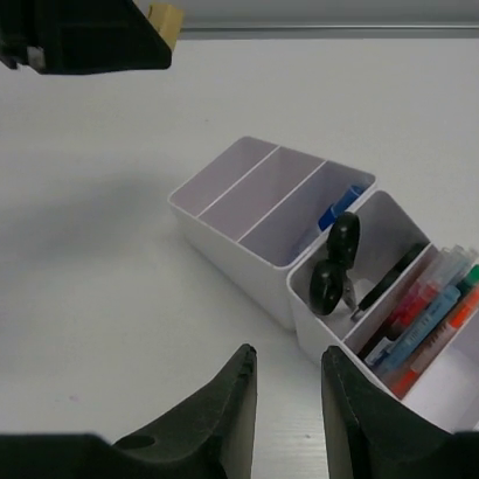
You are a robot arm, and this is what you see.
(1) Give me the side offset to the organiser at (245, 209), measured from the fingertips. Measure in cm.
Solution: Probably 3.6 centimeters left.
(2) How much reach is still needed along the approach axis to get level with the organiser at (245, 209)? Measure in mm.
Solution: 220 millimeters forward.
